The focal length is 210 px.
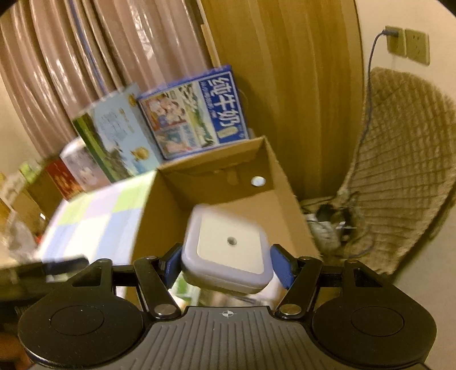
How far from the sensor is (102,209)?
0.57 metres

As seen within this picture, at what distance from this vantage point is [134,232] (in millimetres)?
469

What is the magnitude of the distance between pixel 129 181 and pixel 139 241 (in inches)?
16.94

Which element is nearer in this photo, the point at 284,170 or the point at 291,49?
the point at 291,49

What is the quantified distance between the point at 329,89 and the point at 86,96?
1565mm

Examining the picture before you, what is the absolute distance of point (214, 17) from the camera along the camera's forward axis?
0.44 metres

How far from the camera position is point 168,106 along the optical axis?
538 millimetres

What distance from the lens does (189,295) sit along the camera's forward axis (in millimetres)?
235

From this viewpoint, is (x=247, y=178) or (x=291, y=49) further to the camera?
(x=291, y=49)

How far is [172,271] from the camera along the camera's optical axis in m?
0.10

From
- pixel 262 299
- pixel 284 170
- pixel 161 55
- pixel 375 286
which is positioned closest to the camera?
pixel 375 286

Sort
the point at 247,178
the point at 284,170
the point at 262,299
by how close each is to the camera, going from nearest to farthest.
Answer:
the point at 262,299 < the point at 247,178 < the point at 284,170

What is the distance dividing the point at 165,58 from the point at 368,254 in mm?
1507

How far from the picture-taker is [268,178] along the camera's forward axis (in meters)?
0.42

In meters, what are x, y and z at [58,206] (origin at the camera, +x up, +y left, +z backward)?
(-0.069, 1.166, -1.146)

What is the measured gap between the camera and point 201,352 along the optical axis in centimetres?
4.1

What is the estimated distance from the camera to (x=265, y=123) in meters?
0.68

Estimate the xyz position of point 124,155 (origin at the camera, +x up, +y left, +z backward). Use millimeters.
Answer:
(127, 313, -592)

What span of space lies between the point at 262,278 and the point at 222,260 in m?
0.03

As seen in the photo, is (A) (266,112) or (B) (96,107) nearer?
(B) (96,107)

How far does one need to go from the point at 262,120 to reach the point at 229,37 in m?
0.30

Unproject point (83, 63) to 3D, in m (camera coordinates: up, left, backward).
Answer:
(0.948, 1.009, -1.030)

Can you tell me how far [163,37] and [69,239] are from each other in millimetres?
1291
